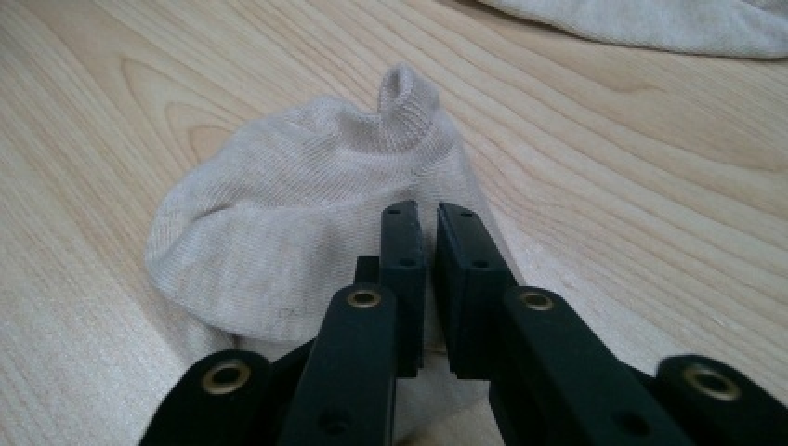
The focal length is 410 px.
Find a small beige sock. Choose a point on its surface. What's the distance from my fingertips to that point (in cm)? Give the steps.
Where the fingertips would meet: pixel (425, 246), depth ≈ 11.2 cm
Small beige sock: pixel (266, 222), depth ≈ 9.6 cm
Ahead = object depth - fingertip depth = 9.6 - 11.2 = -1.6 cm
Right of the fingertips ≈ -3.9 cm
Down from the fingertips ≈ -0.7 cm
Straight-line distance = √(ahead² + right² + down²) = √((-1.6)² + (-3.9)² + (-0.7)²) = 4.3 cm
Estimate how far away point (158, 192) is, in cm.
12.3
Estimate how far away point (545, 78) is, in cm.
15.0
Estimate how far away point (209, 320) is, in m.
0.087
